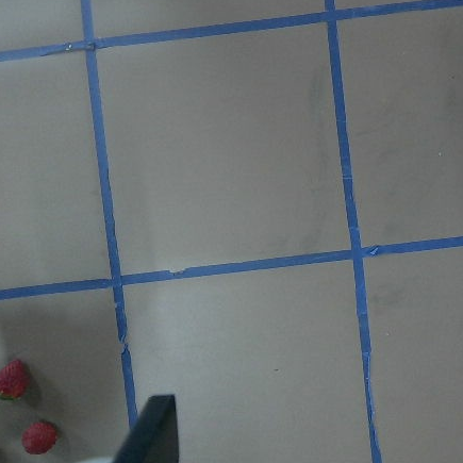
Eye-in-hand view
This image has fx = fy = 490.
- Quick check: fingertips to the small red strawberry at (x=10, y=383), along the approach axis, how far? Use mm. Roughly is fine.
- Still 301 millimetres.
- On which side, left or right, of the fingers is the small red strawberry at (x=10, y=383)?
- Confirmed: left.
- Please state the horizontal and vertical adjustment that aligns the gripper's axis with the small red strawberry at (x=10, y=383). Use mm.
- It's 282 millimetres to the left and 127 millimetres down.
